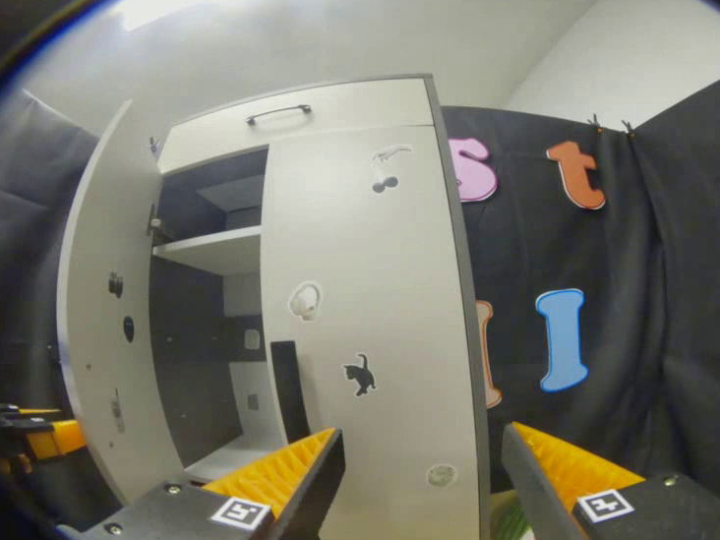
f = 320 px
Query: Estimate depth: the shelf seen at (210, 249).
Result: Approx. 50.5 cm
Query: Estimate depth: the surface at (446, 89).
Result: Approx. 189.4 cm
Query: Estimate depth: the surface at (509, 375).
Result: Approx. 72.8 cm
Query: Estimate depth: the surface at (645, 112).
Result: Approx. 71.7 cm
Query: Estimate depth: the surface at (426, 469).
Result: Approx. 34.4 cm
Query: Estimate depth: the surface at (521, 101).
Result: Approx. 173.3 cm
Query: Find the distance between the surface at (612, 126) and the camera.
Result: Approx. 93.5 cm
Query: how far is it the surface at (645, 112) to the shelf seen at (210, 249)
Result: Approx. 153.9 cm
